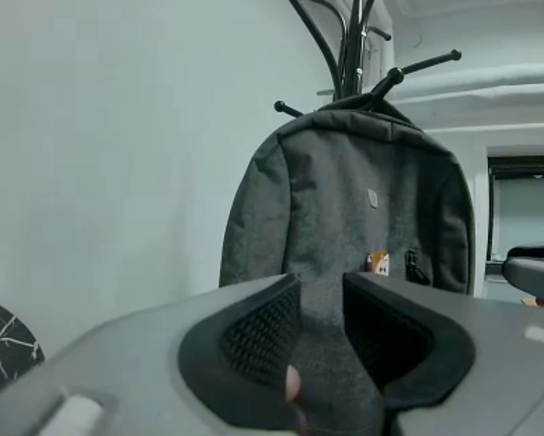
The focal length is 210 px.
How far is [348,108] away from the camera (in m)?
0.24

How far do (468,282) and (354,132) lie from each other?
9.49 inches

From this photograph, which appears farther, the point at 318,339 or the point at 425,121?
the point at 425,121

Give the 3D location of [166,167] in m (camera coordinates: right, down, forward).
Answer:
(-0.415, -0.179, 0.795)

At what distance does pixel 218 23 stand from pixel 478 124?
1.84 metres

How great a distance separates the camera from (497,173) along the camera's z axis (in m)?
1.05

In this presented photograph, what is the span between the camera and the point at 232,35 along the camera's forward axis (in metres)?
0.83

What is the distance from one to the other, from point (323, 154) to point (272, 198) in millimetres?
71

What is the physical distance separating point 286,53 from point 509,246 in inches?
87.09

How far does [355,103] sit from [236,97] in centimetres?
87.0

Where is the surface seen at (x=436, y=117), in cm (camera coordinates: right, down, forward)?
(109.7, -65.4, 103.0)

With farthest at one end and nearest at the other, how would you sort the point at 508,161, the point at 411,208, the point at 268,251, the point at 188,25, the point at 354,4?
the point at 508,161 > the point at 188,25 > the point at 354,4 > the point at 411,208 > the point at 268,251

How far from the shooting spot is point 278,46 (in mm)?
1020

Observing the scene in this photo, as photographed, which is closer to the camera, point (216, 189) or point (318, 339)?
point (318, 339)

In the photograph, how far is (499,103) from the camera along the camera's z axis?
66.8 cm

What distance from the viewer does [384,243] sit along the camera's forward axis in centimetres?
23.2

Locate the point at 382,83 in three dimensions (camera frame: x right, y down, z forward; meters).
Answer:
(0.135, -0.169, 0.206)

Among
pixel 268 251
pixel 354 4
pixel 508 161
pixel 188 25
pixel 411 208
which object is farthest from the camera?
pixel 508 161

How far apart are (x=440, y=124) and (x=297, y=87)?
1.15 meters

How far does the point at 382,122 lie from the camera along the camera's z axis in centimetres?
21.6

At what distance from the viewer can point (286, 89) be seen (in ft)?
3.69

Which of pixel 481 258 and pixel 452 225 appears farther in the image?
pixel 481 258

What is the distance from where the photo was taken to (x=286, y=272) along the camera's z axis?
0.21 meters
